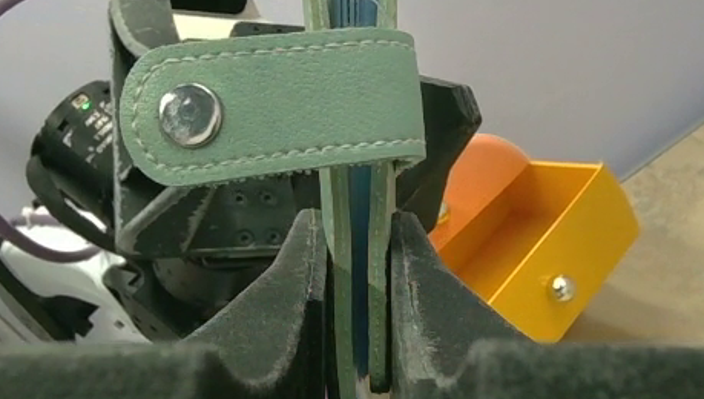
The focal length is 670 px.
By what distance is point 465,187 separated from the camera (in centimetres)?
60.6

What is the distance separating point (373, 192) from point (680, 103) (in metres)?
0.876

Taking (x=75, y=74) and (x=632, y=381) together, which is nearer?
(x=632, y=381)

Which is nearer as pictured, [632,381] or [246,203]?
[632,381]

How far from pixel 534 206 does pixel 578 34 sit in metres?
0.282

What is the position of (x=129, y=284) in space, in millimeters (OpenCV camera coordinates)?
(-118, 45, 359)

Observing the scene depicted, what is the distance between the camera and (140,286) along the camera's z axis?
345 mm

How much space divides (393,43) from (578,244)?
18.90 inches

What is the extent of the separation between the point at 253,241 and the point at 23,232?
327mm

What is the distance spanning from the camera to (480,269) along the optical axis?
2.202 ft

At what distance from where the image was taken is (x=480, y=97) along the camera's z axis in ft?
2.659

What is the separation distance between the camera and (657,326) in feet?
2.051

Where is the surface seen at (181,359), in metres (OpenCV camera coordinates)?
(-0.009, 0.008, 0.035)

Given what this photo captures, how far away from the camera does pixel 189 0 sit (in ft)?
0.929

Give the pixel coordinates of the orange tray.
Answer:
[534,223]

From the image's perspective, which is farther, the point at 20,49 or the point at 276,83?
the point at 20,49

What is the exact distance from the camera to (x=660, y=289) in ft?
2.159

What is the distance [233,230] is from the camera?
0.225 metres
